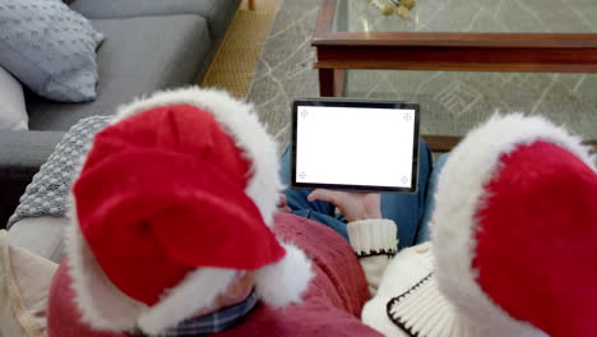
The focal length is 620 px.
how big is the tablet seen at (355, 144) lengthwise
0.24 metres
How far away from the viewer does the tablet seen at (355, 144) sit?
1.22 metres
